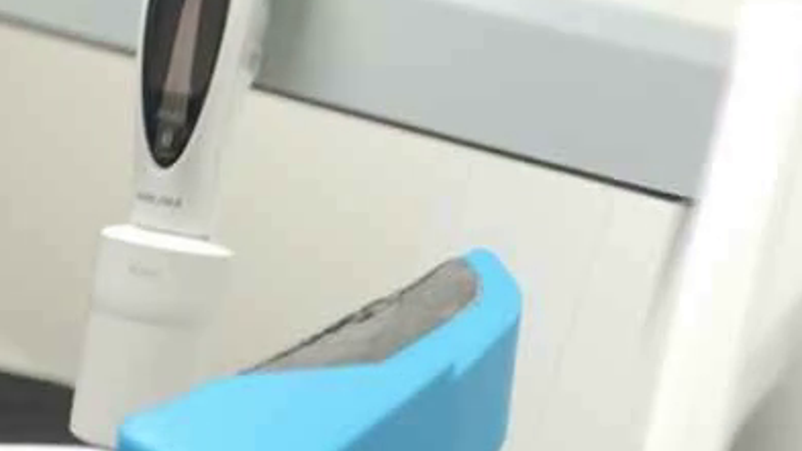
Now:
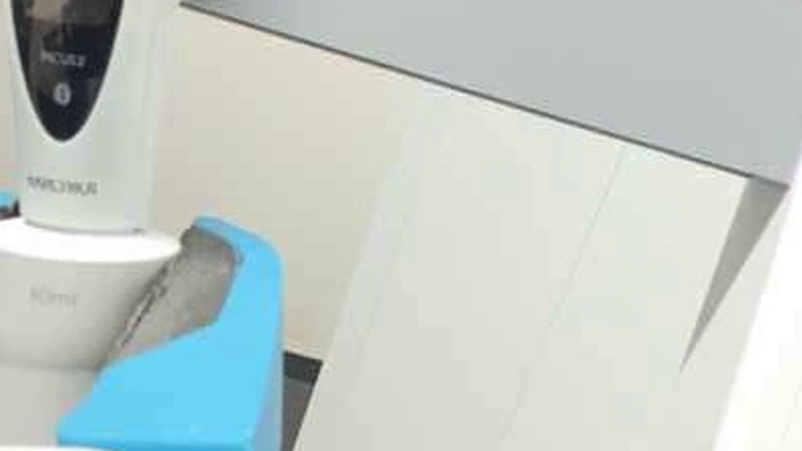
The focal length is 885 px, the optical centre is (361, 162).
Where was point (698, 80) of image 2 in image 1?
[628, 129]
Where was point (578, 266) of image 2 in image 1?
[577, 319]
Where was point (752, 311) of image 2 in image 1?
[677, 292]
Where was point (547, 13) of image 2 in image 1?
[519, 86]
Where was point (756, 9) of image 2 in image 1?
[664, 79]
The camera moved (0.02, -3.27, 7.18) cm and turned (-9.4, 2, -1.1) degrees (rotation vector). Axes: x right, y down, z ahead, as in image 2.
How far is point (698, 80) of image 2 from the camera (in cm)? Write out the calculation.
Same point in image 1: (628, 129)
Lens distortion: small
Without the rotation = (628, 129) rotated by (9.4, -2, 1.1) degrees = (601, -13)
Parallax in x = 601 - 698 = -97 px
Pixels from centre = 601 - 361 = 240 px
Depth = (focal length · move right - pixels from centre · move ahead) / parallax = (885 · 0.02 - 240 · 7.18) / (-97) = (17.7 - 1723.2) / (-97) = -1705.5 / (-97) = 17.6 cm
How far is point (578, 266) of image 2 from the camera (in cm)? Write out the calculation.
Same point in image 1: (577, 319)
Lens distortion: small
Without the rotation = (577, 319) rotated by (9.4, -2, 1.1) degrees = (540, 175)
Parallax in y = 175 - 266 = -91 px
Pixels from centre = 175 - 162 = 13 px
Depth = (focal length · move down - pixels from centre · move ahead) / parallax = (885 · (-3.27) - 13 · 7.18) / (-91) = (-2893.95 - 93.34) / (-91) = -2987.29 / (-91) = 32.8 cm
